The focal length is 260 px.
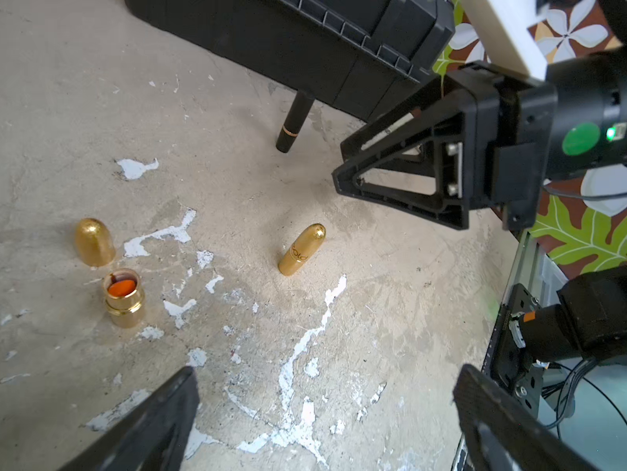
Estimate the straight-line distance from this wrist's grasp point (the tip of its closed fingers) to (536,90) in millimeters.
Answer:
132

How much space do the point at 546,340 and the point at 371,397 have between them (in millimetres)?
265

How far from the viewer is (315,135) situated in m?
0.383

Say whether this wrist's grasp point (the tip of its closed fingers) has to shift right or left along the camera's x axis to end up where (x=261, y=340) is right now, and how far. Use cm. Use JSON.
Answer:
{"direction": "left", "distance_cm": 4.9}

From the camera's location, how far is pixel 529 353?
346 millimetres

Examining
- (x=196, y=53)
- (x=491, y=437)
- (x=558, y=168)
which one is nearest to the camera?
(x=491, y=437)

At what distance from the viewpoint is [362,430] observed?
0.735ft

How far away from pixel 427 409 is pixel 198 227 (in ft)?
0.904

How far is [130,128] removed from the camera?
0.850 ft

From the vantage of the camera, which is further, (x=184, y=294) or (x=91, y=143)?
(x=91, y=143)

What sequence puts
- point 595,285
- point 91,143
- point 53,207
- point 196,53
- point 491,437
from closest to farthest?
point 491,437 → point 53,207 → point 91,143 → point 595,285 → point 196,53

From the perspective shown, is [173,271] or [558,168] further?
[173,271]

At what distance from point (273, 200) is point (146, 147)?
0.412ft

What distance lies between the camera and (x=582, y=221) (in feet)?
1.634

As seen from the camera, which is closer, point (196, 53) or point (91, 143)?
point (91, 143)

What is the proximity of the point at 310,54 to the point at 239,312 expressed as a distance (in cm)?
32.8

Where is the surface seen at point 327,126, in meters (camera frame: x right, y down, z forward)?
(0.023, -0.158, 0.407)

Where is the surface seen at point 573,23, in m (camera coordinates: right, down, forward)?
(0.432, -0.330, 0.404)

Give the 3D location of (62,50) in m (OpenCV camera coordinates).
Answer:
(-0.240, -0.167, 0.267)

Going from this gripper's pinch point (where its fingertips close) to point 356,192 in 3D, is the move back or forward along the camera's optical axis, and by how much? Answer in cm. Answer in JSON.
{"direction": "forward", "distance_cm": 7.1}

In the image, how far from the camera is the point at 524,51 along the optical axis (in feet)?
0.359

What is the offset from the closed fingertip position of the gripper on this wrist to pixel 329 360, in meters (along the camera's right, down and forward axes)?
(0.009, 0.056, 0.144)

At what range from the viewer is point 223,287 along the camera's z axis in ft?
0.750

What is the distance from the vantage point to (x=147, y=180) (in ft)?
0.799

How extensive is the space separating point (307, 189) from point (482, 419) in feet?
0.902

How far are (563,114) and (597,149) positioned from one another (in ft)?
0.087

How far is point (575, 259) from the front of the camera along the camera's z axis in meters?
0.528
